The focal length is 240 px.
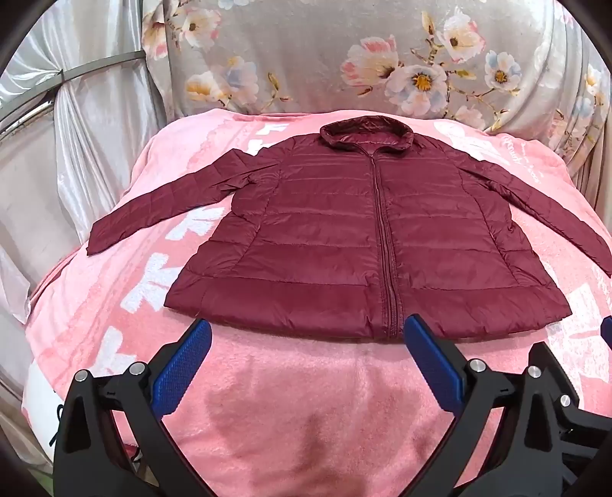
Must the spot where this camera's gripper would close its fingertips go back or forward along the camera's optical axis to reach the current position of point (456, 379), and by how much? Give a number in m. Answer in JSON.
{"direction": "back", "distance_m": 0.071}

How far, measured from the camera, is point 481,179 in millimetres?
374

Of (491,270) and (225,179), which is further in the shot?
(225,179)

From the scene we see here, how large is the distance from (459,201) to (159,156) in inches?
30.50

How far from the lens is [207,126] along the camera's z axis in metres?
0.642

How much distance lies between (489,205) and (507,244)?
3.82 inches

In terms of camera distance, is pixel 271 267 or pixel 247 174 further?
pixel 247 174

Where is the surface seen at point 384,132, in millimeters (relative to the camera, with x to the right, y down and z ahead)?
(211, -314, 553)

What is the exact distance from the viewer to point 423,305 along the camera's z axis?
0.698 feet

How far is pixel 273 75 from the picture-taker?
23.70 inches

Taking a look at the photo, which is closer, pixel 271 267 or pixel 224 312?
pixel 224 312

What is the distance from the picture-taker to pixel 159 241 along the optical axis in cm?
37.0

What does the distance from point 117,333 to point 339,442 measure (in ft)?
1.012

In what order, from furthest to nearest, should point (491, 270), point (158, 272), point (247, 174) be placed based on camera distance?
point (247, 174) → point (158, 272) → point (491, 270)

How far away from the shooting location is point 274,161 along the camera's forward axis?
0.504 m

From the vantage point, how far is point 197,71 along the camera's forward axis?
1.881ft

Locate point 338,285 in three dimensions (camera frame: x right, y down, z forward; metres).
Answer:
(0.034, 0.037, 0.244)

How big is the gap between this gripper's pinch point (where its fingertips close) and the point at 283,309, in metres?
0.100

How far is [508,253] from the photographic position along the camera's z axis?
0.246 metres

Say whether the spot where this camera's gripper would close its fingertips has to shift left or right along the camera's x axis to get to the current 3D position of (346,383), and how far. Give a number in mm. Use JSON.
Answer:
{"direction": "right", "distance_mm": 38}

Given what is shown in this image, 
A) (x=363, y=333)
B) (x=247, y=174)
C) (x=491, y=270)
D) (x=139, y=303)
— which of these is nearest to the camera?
(x=363, y=333)

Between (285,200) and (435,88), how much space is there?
0.654m

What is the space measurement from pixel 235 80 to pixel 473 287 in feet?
2.780

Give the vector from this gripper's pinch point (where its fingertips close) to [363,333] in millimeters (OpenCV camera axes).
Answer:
(53, 43, 73)

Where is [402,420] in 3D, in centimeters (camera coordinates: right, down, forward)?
(8.6, 15.2, 15.6)

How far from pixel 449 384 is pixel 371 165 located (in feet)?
1.444

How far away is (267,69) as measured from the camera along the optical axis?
58.3 centimetres
